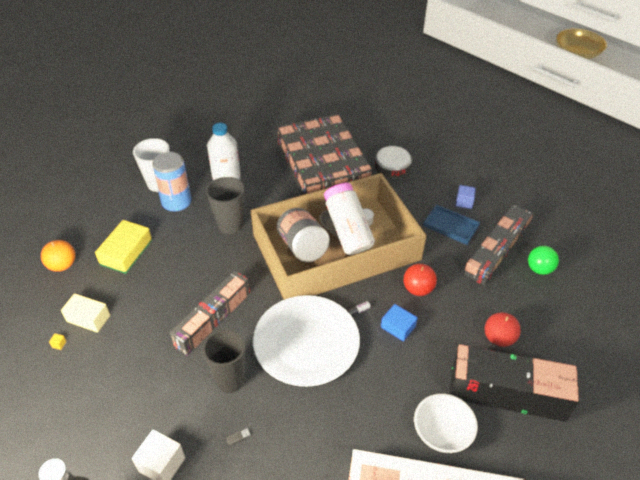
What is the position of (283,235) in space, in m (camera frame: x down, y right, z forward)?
(-0.009, -0.073, 1.245)

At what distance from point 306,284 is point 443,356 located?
0.949 ft

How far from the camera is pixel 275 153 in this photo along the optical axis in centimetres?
153.0

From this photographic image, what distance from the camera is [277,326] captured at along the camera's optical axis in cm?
118.1

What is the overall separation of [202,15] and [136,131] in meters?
0.593

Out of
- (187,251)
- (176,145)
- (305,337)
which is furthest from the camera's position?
(176,145)

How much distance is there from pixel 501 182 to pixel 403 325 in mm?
502

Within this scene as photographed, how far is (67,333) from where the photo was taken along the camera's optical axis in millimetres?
1178

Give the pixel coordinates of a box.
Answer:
(498, 244)

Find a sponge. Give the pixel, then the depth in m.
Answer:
(124, 246), 1.272 m

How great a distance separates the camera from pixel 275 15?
1.980 metres

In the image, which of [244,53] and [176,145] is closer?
[176,145]

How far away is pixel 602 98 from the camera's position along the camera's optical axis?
1.606 meters

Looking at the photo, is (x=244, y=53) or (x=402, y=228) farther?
(x=244, y=53)

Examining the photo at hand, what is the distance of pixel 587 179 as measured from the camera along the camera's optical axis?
4.835 ft

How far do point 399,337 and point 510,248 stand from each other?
32.9cm

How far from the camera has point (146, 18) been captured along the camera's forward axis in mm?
1963

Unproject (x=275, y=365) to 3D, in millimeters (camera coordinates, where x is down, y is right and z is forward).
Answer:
(225, -80, 1120)

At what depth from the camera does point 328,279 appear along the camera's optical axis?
4.013 ft
